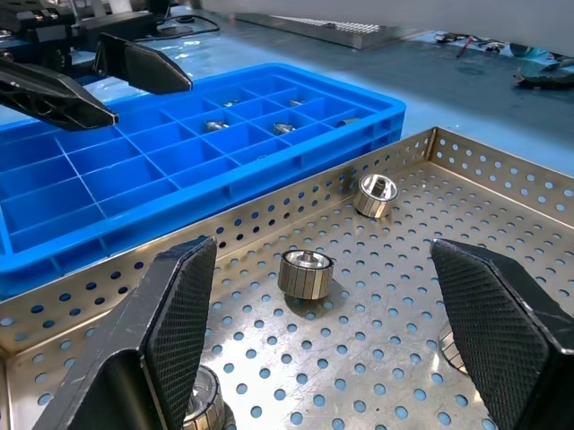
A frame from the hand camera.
Between the spot at pixel column 247, row 71 and the spot at pixel column 266, row 409, the one that lies farther from the camera is the spot at pixel column 247, row 71.
The depth of the spot at pixel column 90, row 331 is 21.7 centimeters.
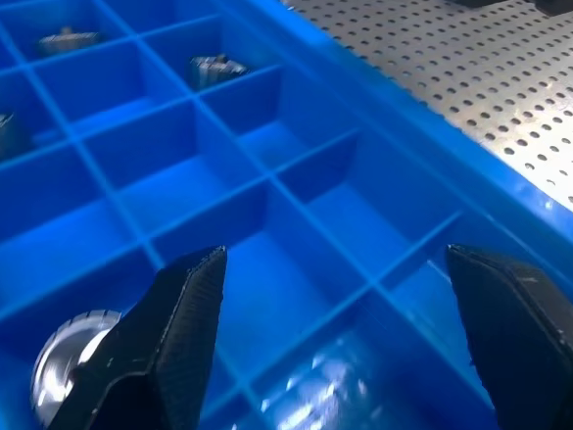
Between the spot at pixel column 101, row 314 and the spot at pixel column 184, row 128, the one that lies farther from the camera is the spot at pixel column 184, row 128.
The depth of the spot at pixel column 10, row 413 is 9.7 centimeters.
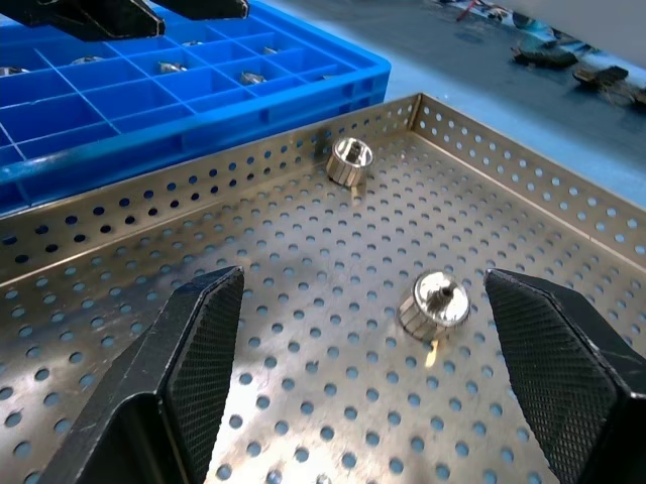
Between the spot at pixel column 491, row 443 and the spot at pixel column 24, row 274, the one that lies farther from the camera is the spot at pixel column 24, row 274.
The depth of the spot at pixel column 79, row 313 is 20.9 centimeters.
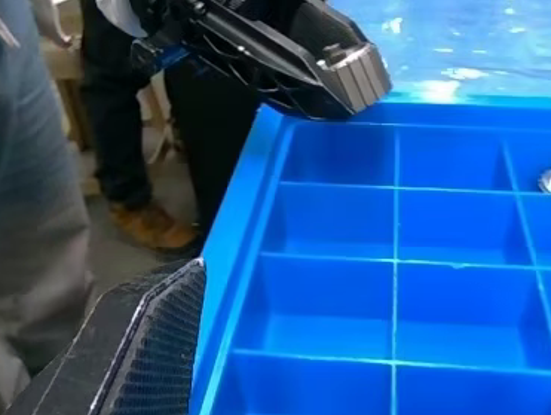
Between the spot at pixel column 259, row 84 and the spot at pixel column 450, row 400, the one that lies farther from the camera is the spot at pixel column 259, row 84.
The depth of the spot at pixel column 418, row 30 is 53.5 centimeters.
